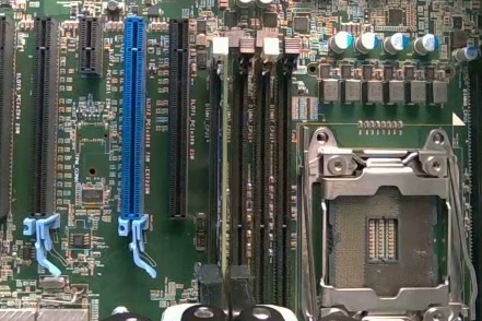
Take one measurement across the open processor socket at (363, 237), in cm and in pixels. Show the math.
Real size ≈ 7.7 cm
Edges: (301, 239), (463, 236)
Size in pixels = √((463 − 301)² + (239 − 236)²) = 162 px
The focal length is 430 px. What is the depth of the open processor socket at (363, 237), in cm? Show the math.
Depth = focal length × real size / size in pixels = 430 × 7.7 / 162 = 20.4 cm
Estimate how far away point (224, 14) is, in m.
0.207
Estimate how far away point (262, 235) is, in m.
0.201
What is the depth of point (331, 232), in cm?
20.1
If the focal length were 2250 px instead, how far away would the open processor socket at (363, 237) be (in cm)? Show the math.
Depth = focal length × real size / size in pixels = 2250 × 7.7 / 162 = 106.9 cm
